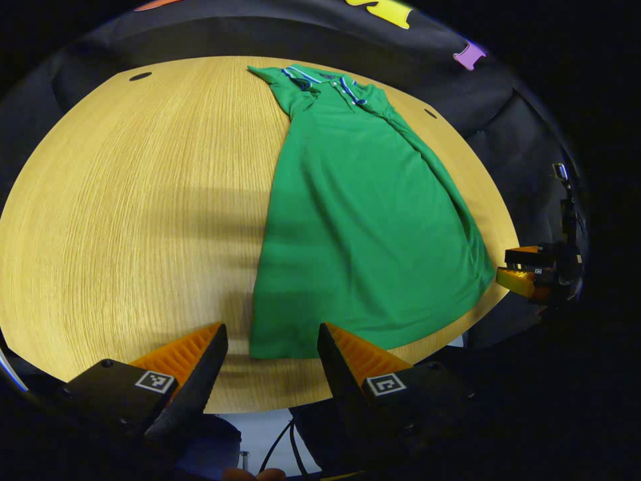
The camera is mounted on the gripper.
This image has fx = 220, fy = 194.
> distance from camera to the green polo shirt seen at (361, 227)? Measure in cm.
It's 19.7 cm away.
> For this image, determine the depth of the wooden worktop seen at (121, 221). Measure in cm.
About 11.7 cm from the camera.
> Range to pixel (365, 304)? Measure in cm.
Around 17.0 cm.
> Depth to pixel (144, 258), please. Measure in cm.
About 11.8 cm from the camera.
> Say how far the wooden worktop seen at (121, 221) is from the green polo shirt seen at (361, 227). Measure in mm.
Roughly 215 mm in a straight line.
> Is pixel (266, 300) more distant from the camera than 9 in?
No
